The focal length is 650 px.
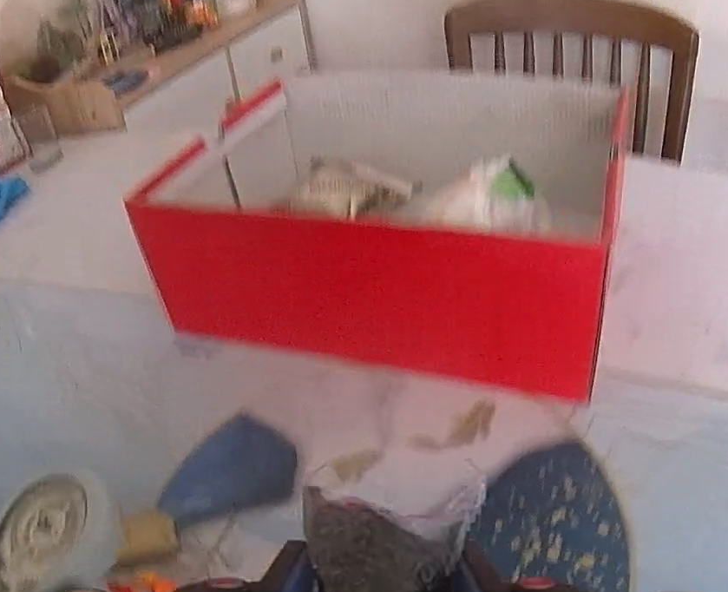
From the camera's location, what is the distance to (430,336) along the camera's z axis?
1.157ft

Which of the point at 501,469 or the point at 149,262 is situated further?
the point at 149,262

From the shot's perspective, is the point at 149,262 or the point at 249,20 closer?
the point at 149,262

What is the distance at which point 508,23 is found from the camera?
3.560ft

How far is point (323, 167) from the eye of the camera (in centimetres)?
51.4

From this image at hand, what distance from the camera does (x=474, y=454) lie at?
32.8 cm

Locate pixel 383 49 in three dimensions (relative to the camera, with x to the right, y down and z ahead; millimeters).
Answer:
(38, -523, 1299)

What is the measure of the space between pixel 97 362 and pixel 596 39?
1034 millimetres

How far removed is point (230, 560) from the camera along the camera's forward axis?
0.295 m

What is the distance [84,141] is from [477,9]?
0.699 m

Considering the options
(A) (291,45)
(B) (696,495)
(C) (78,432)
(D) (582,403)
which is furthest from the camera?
(A) (291,45)

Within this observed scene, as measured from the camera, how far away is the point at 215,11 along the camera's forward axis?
3.767 ft

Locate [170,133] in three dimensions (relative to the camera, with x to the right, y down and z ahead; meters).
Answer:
(-0.243, -0.212, 0.779)

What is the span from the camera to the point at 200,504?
0.325 m

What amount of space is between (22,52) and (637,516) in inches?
43.45

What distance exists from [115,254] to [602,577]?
47.5 centimetres

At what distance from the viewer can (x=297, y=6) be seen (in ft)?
4.138

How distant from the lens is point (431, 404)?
1.182 feet

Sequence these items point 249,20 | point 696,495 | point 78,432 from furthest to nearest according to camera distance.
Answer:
point 249,20 > point 78,432 > point 696,495

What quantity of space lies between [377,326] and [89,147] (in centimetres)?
62.3

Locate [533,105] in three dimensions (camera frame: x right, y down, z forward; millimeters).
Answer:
(123, -145, 458)

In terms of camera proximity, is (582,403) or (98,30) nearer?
(582,403)

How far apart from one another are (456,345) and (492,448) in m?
0.059
